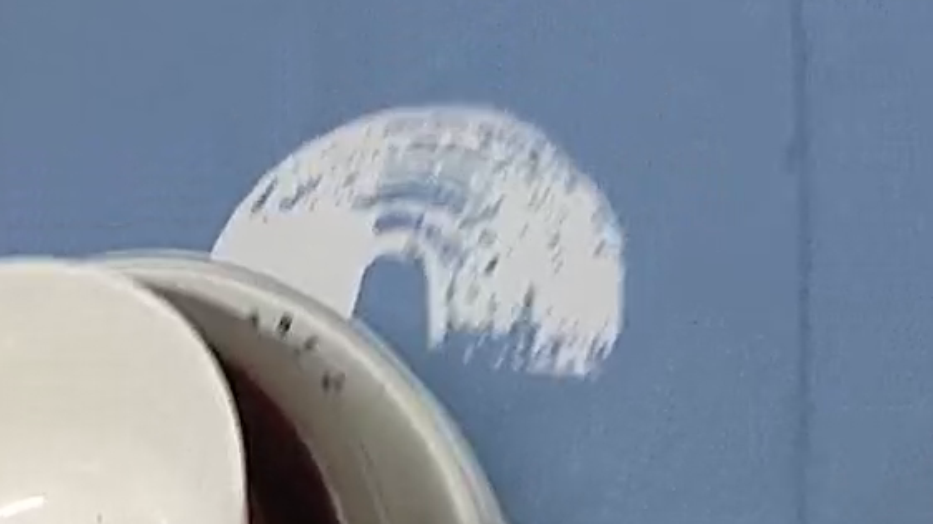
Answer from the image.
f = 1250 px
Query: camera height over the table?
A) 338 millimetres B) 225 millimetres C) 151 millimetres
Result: B)
